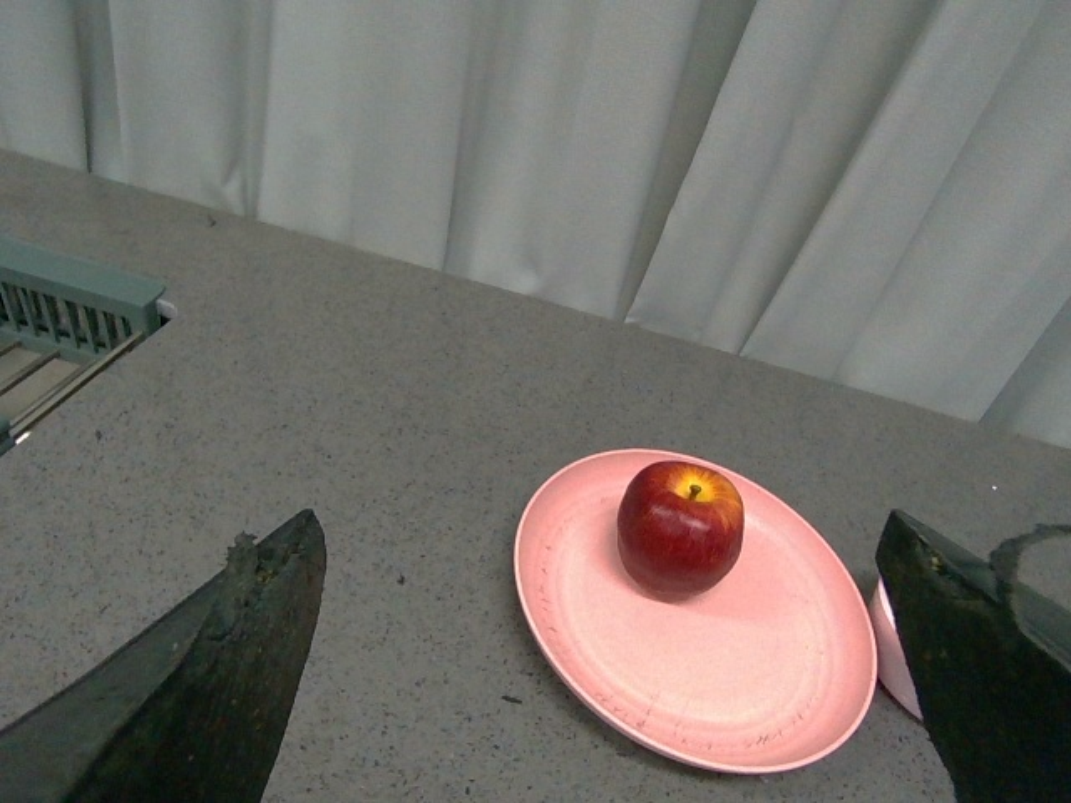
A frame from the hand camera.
Operator: If the two objects switched spots, which would shift right in the camera's view, the grey-green slotted fixture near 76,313 or the apple?
Robot: the grey-green slotted fixture
Operator: To move the grey-green slotted fixture onto the spot of the apple by the shortest path, which way does it go in the image, right or left?
Robot: right
Operator: Would the left arm have the shorter reach to the plate near 748,676, if arms stood at the photo's left and right edges?
Robot: no
Operator: If you rotated this photo by 180 degrees, would the grey-green slotted fixture be the lower of the two, compared with the apple?
Robot: yes
